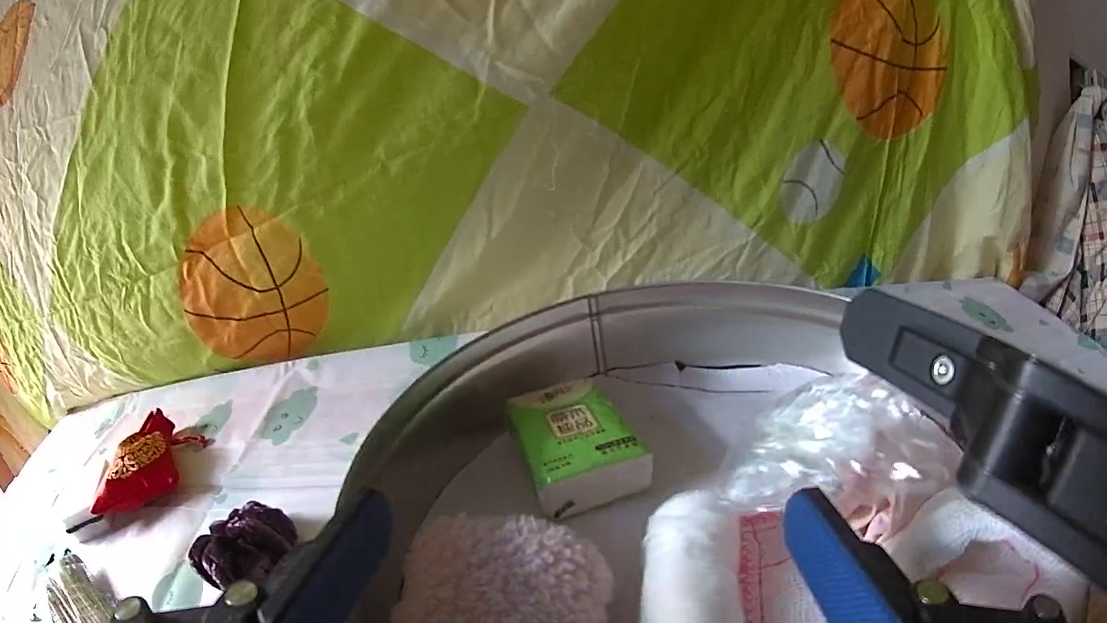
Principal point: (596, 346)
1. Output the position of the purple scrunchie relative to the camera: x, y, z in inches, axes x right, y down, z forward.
-6.3, 3.4, 6.8
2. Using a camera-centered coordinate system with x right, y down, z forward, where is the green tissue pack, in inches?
0.0, 1.7, 7.7
